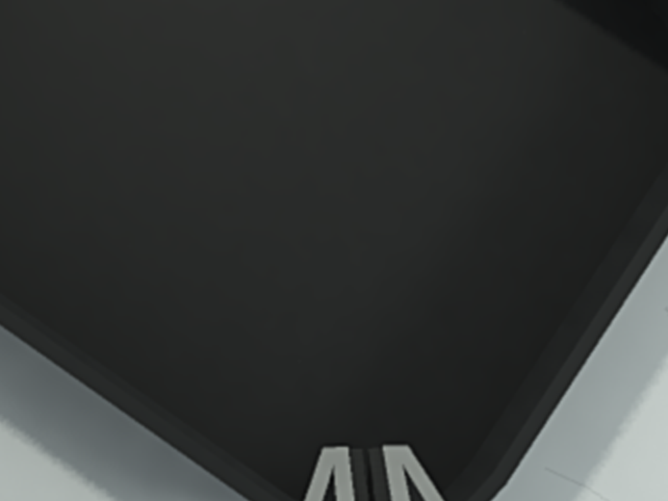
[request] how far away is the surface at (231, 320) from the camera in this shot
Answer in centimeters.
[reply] approx. 35.6 cm
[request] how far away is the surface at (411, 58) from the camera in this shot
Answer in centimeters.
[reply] approx. 37.4 cm
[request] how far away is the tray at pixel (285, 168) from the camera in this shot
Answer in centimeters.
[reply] approx. 36.5 cm
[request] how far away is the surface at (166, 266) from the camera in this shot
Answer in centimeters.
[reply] approx. 35.7 cm
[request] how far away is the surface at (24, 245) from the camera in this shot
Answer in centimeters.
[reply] approx. 35.4 cm
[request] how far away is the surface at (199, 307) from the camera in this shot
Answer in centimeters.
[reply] approx. 35.6 cm
